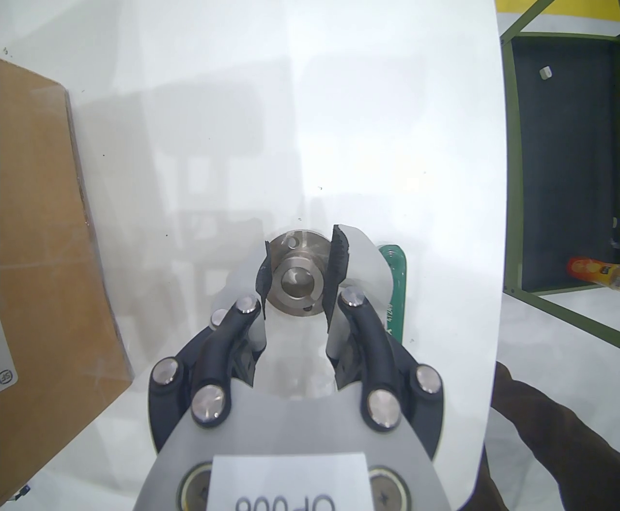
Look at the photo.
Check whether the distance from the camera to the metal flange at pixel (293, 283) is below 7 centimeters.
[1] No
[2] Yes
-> [1] No
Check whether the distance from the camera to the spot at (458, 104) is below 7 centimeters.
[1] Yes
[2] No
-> [2] No
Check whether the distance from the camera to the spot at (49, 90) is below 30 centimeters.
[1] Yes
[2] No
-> [1] Yes
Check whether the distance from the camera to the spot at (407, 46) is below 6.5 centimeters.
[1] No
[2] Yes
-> [1] No
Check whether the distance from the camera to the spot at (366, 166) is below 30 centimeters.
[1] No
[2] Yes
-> [2] Yes
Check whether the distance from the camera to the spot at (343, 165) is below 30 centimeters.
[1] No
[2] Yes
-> [2] Yes
